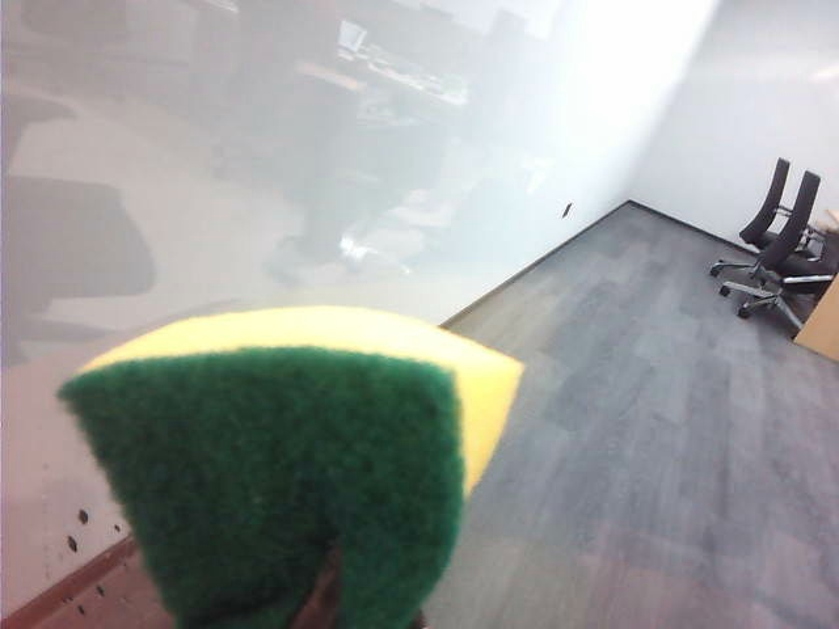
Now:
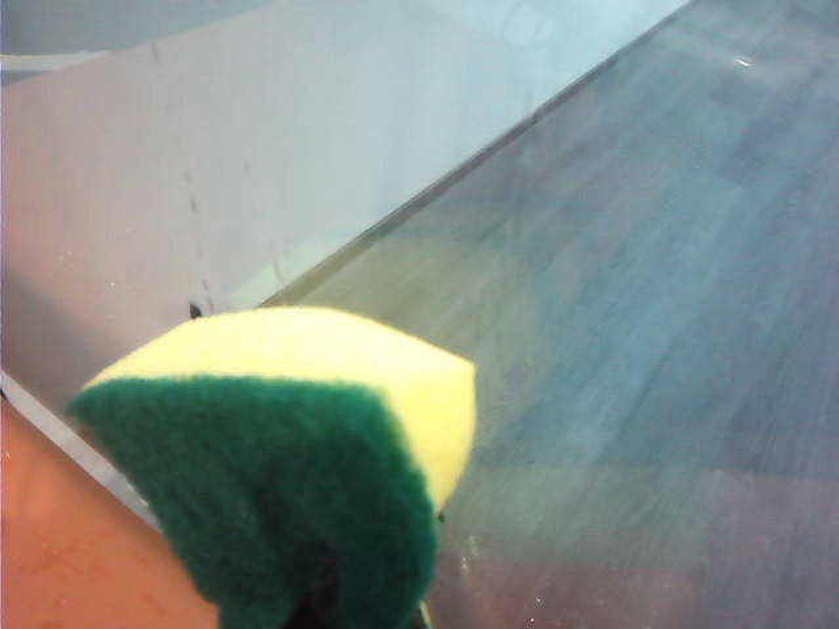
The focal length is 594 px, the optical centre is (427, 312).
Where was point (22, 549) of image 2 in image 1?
out of view
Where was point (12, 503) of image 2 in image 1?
out of view
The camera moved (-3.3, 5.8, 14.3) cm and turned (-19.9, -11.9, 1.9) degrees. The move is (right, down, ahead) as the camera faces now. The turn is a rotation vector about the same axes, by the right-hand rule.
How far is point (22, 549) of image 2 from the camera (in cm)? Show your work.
Match in image 1: out of view, so can't triangulate
Estimated depth: about 22.6 cm
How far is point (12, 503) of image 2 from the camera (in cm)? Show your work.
Match in image 1: out of view, so can't triangulate
Estimated depth: about 23.5 cm
